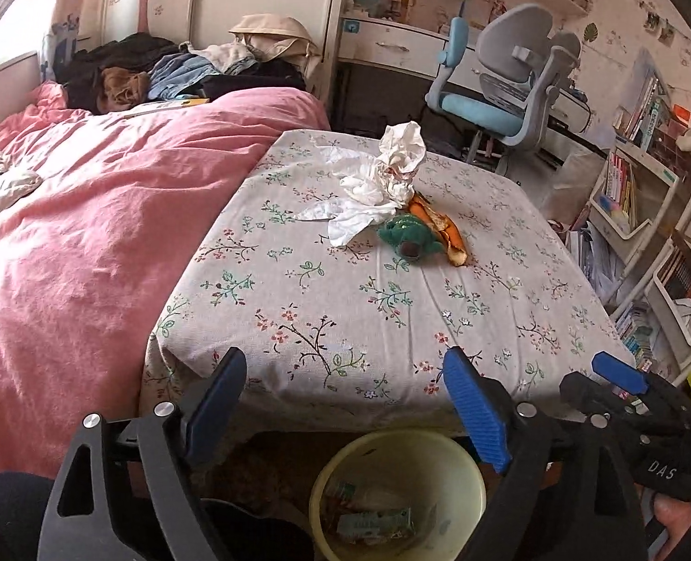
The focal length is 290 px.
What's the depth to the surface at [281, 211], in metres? 0.299 m
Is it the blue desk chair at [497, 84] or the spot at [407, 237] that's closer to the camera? the spot at [407, 237]
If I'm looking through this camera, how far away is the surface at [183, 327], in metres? 0.178 m
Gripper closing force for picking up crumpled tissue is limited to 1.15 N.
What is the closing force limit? 1.15 N
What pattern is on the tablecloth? Floral
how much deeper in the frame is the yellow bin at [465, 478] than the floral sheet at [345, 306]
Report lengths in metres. 0.070 m
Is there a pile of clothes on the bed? Yes, clothes are piled at the far end of the bed.
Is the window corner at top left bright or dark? Bright
